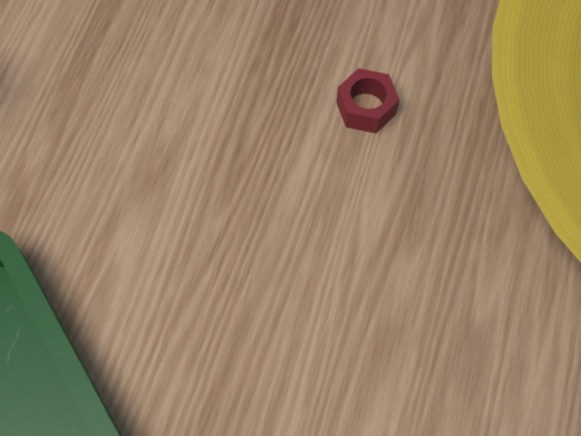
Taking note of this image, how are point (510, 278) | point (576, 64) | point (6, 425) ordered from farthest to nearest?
point (576, 64)
point (510, 278)
point (6, 425)

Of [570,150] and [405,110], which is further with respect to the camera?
[405,110]

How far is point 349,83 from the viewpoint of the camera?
31.1cm

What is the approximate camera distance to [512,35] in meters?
0.311

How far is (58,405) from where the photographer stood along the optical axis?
0.877 feet

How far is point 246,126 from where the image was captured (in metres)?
0.315

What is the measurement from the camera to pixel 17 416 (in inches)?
10.46

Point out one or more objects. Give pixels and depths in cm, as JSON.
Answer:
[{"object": "nut", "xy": [368, 86], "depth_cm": 31.7}]

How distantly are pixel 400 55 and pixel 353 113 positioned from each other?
0.039 meters

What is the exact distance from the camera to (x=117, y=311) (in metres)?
0.284

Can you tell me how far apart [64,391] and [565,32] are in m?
0.214

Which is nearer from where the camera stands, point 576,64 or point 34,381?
point 34,381

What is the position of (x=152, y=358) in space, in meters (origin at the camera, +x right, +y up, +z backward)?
(-0.043, -0.044, -0.277)

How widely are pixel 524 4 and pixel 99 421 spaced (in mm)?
205

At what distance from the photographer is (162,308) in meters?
0.285

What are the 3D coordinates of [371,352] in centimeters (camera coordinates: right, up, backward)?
(2.6, -4.3, -27.9)

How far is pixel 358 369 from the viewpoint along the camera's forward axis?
0.277 metres

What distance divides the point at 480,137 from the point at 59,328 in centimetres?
15.9
